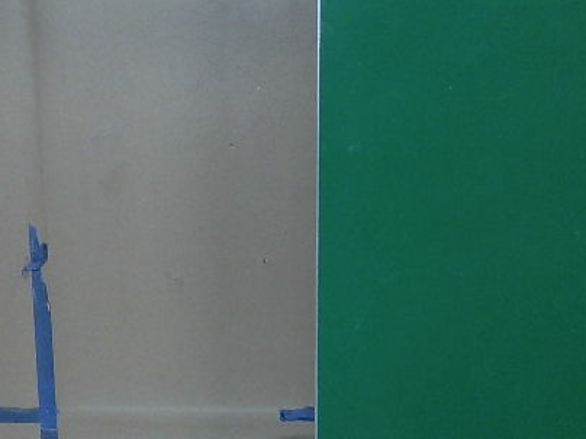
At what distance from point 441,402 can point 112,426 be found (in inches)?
7.84

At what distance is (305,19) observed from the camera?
366 millimetres

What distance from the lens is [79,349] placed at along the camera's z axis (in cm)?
39.0

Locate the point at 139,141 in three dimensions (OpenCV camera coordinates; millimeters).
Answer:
(-85, -44, 377)

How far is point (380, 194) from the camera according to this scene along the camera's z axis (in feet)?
0.987

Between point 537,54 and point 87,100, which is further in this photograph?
point 87,100

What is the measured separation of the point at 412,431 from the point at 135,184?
7.86 inches

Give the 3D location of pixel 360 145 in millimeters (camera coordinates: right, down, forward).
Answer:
(30, -33, 299)

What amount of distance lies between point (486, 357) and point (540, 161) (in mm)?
92

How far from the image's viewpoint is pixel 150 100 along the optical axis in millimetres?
374

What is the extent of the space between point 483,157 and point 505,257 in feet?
0.152

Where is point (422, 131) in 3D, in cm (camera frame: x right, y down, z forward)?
(5.7, -3.9, 29.8)

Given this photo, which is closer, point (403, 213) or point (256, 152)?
point (403, 213)

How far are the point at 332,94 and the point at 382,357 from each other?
121mm

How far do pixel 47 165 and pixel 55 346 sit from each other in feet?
0.346

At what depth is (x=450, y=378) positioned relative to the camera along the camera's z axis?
307 mm

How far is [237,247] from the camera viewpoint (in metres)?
0.379

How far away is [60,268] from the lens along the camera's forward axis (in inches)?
15.18

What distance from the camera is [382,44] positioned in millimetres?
295

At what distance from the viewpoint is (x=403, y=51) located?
0.295 metres

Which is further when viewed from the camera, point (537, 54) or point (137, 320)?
point (137, 320)
